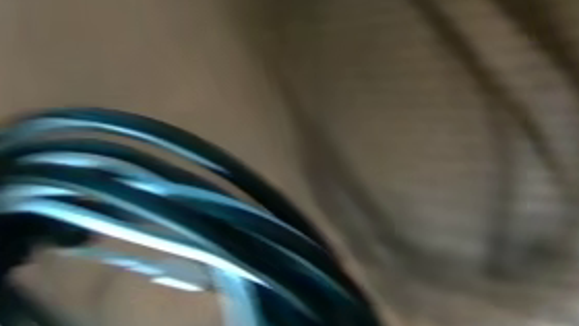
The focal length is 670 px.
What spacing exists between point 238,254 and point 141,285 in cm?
22.5

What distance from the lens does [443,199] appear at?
0.645 feet

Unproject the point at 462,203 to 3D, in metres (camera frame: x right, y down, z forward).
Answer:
(0.050, 0.012, 0.191)

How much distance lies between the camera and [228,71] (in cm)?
27.5

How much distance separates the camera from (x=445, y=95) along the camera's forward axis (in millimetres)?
192

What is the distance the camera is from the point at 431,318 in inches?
8.08

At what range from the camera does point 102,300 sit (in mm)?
393

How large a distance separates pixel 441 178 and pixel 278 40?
88 mm

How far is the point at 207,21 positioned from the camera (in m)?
0.284

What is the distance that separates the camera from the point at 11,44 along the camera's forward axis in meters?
0.465

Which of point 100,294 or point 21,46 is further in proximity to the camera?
point 21,46

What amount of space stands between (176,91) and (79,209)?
6.28 inches

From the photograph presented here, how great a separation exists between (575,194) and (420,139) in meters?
0.053

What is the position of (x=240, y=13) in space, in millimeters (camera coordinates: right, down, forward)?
(-18, -58, 265)

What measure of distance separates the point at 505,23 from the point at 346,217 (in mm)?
88

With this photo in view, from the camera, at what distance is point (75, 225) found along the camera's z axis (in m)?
0.157

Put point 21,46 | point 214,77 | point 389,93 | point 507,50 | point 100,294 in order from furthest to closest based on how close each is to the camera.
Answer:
point 21,46, point 100,294, point 214,77, point 389,93, point 507,50

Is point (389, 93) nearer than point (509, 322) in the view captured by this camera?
No

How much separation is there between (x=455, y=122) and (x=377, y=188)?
0.039 metres

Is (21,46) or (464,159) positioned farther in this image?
(21,46)

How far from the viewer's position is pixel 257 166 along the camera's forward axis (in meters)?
0.267

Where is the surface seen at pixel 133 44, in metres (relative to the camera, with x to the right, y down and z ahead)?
(-0.073, -0.057, 0.335)

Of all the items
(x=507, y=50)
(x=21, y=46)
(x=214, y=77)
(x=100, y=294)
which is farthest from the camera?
(x=21, y=46)
